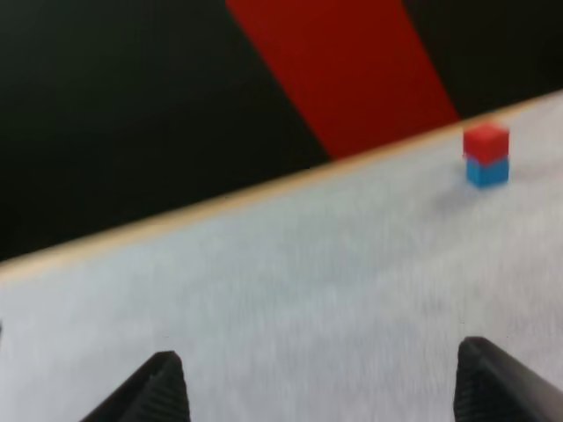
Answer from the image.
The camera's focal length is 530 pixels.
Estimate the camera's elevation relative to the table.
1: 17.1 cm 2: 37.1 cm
2: 37.1 cm
